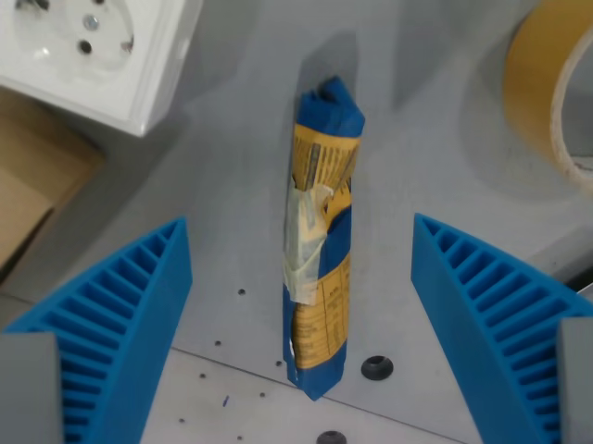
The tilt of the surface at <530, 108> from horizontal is 90 deg.
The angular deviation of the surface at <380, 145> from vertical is 90 deg.
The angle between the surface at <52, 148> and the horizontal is 89 deg.
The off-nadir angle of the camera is 26 deg.
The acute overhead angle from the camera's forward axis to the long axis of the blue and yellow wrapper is 2 deg.
